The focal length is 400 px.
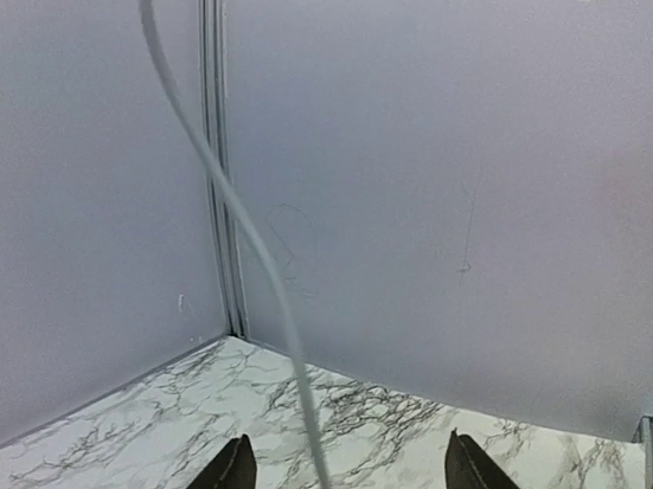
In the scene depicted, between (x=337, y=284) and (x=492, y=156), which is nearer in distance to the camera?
(x=492, y=156)

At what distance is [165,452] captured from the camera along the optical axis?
1.381 ft

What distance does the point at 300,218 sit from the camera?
0.636 metres

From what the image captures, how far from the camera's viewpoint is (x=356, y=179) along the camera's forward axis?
55.9 centimetres

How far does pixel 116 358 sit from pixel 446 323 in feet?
1.703

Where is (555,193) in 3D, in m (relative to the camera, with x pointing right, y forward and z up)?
(0.260, 0.402, 0.059)

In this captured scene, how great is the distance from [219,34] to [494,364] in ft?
2.306

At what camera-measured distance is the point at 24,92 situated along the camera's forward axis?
419 millimetres

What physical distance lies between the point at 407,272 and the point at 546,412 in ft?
0.935

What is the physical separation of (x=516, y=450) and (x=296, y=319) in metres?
0.428

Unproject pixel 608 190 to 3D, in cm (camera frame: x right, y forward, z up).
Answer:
(31.0, 36.3, 6.2)

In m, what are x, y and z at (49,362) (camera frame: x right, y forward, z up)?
(-0.416, 0.482, -0.173)

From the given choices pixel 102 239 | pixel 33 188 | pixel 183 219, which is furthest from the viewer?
pixel 183 219

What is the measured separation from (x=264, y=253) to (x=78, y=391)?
399 mm

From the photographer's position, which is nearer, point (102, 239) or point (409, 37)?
point (409, 37)

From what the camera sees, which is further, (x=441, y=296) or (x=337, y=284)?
(x=337, y=284)

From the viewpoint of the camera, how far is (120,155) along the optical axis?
1.843 ft

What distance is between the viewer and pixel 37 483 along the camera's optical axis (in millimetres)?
339

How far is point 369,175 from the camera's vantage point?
0.545m

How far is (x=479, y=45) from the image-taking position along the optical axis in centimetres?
40.9

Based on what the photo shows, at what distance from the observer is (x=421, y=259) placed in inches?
20.83

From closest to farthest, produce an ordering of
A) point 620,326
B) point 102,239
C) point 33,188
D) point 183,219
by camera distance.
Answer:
point 620,326 < point 33,188 < point 102,239 < point 183,219

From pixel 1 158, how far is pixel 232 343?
496 mm
